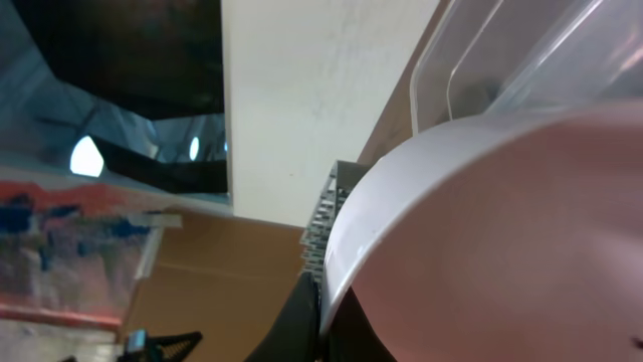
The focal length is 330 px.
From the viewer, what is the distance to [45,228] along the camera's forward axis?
1160 millimetres

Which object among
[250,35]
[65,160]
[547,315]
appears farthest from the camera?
[65,160]

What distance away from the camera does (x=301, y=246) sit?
1.231 m

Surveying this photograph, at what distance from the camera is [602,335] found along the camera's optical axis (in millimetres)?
131

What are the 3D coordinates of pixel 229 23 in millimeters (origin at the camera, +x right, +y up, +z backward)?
(-166, 290, -605)

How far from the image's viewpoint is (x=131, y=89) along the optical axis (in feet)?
3.168

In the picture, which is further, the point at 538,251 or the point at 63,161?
the point at 63,161

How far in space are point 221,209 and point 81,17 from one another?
2.384ft

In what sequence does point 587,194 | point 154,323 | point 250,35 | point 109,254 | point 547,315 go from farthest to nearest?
point 109,254 > point 154,323 > point 250,35 > point 547,315 > point 587,194

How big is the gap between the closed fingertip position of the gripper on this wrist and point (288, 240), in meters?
1.165

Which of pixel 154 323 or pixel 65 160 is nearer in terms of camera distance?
pixel 154 323

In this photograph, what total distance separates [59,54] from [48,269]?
71.3cm

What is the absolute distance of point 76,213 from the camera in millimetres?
1202

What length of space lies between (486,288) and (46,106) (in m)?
1.408

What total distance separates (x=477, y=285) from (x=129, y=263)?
1.264 m

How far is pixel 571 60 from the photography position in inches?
9.54

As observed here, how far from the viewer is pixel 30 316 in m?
1.028

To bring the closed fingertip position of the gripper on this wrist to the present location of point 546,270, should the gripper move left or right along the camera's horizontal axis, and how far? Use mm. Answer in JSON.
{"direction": "right", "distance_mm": 95}

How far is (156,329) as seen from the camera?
1041 mm

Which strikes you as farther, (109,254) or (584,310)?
(109,254)

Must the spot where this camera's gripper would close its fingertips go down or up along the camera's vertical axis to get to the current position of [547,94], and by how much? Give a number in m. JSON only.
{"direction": "up", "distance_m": 0.103}

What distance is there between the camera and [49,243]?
3.734ft

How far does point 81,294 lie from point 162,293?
26.1 centimetres

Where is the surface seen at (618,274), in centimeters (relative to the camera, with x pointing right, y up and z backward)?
(11.6, -3.7, -12.5)

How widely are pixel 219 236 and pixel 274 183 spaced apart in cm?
35.9

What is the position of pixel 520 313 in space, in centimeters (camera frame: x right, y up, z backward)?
(8.8, -5.8, -14.0)

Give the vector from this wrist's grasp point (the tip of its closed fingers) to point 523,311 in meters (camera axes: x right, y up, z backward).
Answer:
(0.089, -0.022, -0.045)
